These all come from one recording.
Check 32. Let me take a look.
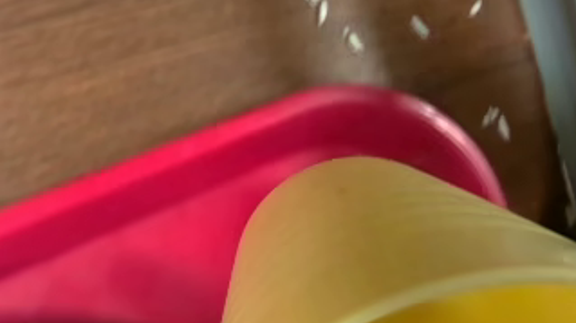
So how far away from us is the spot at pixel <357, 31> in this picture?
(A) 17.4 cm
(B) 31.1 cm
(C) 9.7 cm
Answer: A
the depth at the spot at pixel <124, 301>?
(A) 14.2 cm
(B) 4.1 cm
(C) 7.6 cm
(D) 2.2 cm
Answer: A
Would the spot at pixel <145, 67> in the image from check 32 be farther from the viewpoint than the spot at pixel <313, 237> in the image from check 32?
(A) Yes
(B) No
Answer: A
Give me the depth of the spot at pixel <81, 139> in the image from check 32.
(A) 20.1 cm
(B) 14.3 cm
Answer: B
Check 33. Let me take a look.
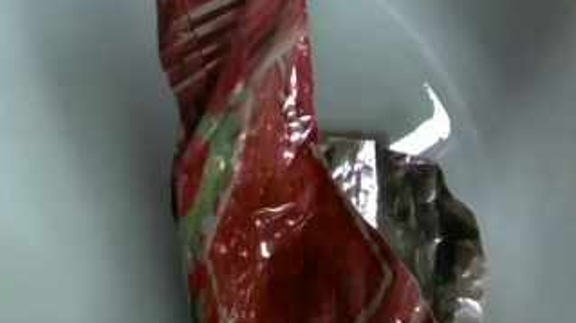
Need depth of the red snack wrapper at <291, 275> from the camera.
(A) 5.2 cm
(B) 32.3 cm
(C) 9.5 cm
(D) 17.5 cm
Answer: C
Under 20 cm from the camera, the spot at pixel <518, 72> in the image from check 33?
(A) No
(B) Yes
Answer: B
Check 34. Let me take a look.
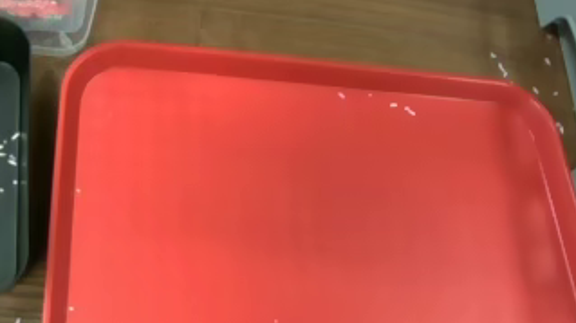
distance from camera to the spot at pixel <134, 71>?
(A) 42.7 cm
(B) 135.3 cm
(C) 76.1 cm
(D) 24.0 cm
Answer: A
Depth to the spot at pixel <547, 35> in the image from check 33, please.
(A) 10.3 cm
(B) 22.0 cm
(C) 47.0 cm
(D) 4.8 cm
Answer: A
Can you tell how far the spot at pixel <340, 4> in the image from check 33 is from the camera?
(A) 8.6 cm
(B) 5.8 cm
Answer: A
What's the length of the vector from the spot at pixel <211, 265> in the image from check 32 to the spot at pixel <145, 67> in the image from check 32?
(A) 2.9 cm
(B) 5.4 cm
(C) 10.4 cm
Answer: B
